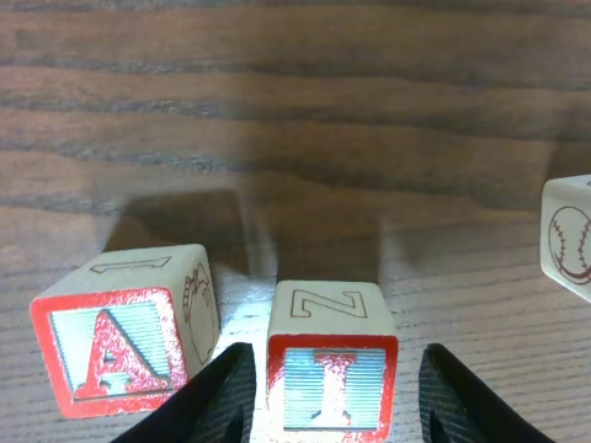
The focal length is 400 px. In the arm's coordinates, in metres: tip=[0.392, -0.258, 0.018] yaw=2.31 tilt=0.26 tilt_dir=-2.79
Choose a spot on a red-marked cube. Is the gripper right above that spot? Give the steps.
Red-marked cube: at (333, 336)
Where the gripper would land: (330, 363)
Offset right in the image ≈ 0.000 m
Offset up in the image ≈ 0.009 m
Image right, in the arm's axes = (cos(yaw), sin(yaw)) = (cos(2.31), sin(2.31)) = (-0.674, 0.739)
Image up, in the arm's axes = (-sin(yaw), cos(yaw)) = (-0.739, -0.674)
Move = offset right · image right + offset up · image up = 0.000 · (-0.674, 0.739) + 0.009 · (-0.739, -0.674) = (-0.007, -0.006) m
Goal = tip + move = (0.392, -0.258) + (-0.007, -0.006) = (0.385, -0.264) m
Distance to move = √((-0.007)² + (-0.006)²) = 0.009 m
Lined up (within 0.02 m)? 0.009 < 0.02, so yes
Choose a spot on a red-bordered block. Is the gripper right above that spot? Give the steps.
Red-bordered block: at (105, 331)
Where the gripper would land: (330, 363)
Offset right in the image ≈ -0.048 m
Offset up in the image ≈ 0.013 m
Image right, in the arm's axes = (cos(yaw), sin(yaw)) = (cos(2.31), sin(2.31)) = (-0.674, 0.739)
Image up, in the arm's axes = (-sin(yaw), cos(yaw)) = (-0.739, -0.674)
Move = offset right · image right + offset up · image up = -0.048 · (-0.674, 0.739) + 0.013 · (-0.739, -0.674) = (0.023, -0.044) m
Goal = tip + move = (0.392, -0.258) + (0.023, -0.044) = (0.415, -0.302) m
Distance to move = √(0.023² + (-0.044)²) = 0.050 m
Lined up (within 0.02 m)? 0.050 ≥ 0.02, so no
